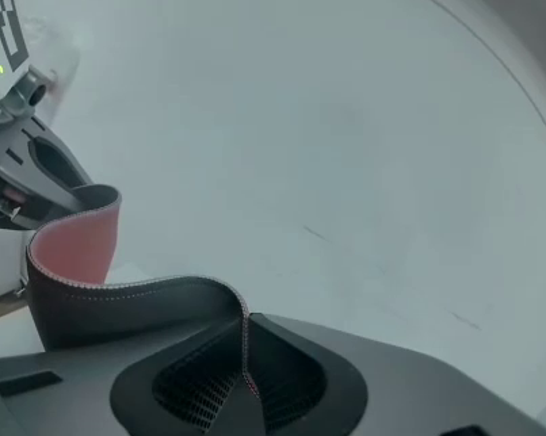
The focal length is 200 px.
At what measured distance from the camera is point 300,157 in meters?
0.541

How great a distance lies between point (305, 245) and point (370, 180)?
0.260m

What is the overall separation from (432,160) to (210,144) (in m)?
0.669

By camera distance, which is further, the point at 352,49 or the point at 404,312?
the point at 404,312

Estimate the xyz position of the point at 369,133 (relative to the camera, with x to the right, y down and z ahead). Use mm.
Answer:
(276, -237, 531)

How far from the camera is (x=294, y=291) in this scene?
58.5 centimetres

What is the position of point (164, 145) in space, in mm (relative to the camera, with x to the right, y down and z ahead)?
(-318, -214, 531)

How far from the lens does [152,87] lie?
50.1 cm

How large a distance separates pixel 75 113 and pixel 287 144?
31.00 inches

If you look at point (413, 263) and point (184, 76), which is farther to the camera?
point (413, 263)

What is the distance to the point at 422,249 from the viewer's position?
1.872 ft

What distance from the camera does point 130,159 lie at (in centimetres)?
53.5

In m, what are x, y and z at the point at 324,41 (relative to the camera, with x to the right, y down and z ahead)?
(0.164, -0.523, 0.486)

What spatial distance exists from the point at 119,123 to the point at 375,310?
3.333ft

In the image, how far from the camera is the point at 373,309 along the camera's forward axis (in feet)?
1.935

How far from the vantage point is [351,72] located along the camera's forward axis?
50.3cm

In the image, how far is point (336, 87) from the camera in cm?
51.1

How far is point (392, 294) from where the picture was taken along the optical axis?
58.5cm

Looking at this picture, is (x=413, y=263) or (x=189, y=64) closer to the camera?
(x=189, y=64)

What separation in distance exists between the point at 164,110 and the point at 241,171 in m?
0.307

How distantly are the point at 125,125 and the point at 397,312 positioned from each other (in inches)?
41.98
